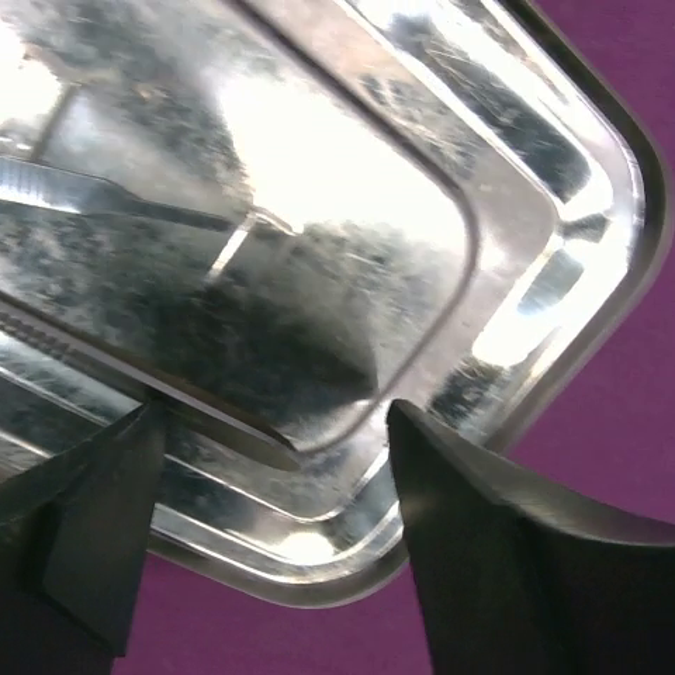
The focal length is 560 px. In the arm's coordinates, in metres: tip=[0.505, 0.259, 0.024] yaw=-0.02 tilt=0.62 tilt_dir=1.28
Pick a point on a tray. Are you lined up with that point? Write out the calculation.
Tray: at (431, 200)
Going straight down, the gripper lands at: (268, 402)
Gap right in the image ~ 0.043 m
Gap up in the image ~ 0.055 m
Image right, in the arm's axes = (cos(yaw), sin(yaw)) = (cos(-0.02), sin(-0.02)) = (1.000, -0.020)
Image up, in the arm's axes = (-sin(yaw), cos(yaw)) = (0.020, 1.000)
Move = gap right * image right + gap up * image up = 0.043 * (1.000, -0.020) + 0.055 * (0.020, 1.000) = (0.044, 0.054) m
Target = tip + move = (0.505, 0.259) + (0.044, 0.054) = (0.549, 0.313) m
Length of the move = sqrt(0.044**2 + 0.054**2) = 0.070 m
Lined up (within 0.02 m)? 0.070 >= 0.02, so no
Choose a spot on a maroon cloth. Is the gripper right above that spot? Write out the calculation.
Maroon cloth: at (627, 432)
Going straight down, the gripper lands at: (268, 402)
Gap right in the image ~ 0.123 m
Gap up in the image ~ -0.022 m
Image right, in the arm's axes = (cos(yaw), sin(yaw)) = (cos(-0.02), sin(-0.02)) = (1.000, -0.020)
Image up, in the arm's axes = (-sin(yaw), cos(yaw)) = (0.020, 1.000)
Move = gap right * image right + gap up * image up = 0.123 * (1.000, -0.020) + (-0.022) * (0.020, 1.000) = (0.123, -0.024) m
Target = tip + move = (0.505, 0.259) + (0.123, -0.024) = (0.628, 0.235) m
Length of the move = sqrt(0.123**2 + (-0.024)**2) = 0.125 m
Lined up (within 0.02 m)? 0.125 >= 0.02, so no
